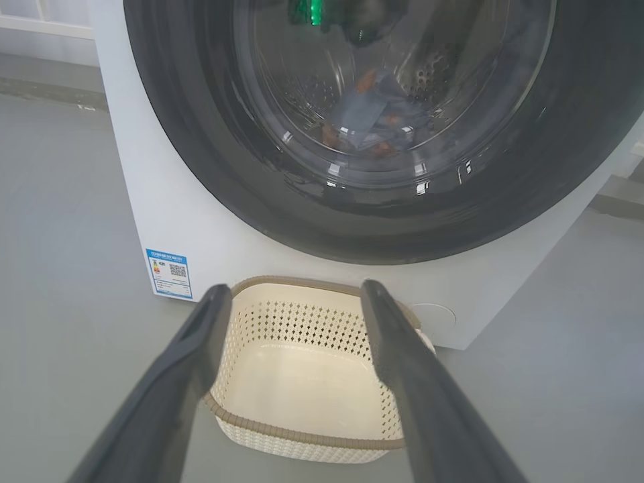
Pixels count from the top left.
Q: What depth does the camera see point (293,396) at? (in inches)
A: I'd say 19.5in.
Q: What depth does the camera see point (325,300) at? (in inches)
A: I'd say 20.0in.
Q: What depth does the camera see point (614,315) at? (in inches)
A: I'd say 29.6in.
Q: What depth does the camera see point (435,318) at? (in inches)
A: I'd say 21.1in.
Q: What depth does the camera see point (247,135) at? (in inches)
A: I'd say 13.7in.
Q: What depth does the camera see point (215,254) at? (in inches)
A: I'd say 18.9in.
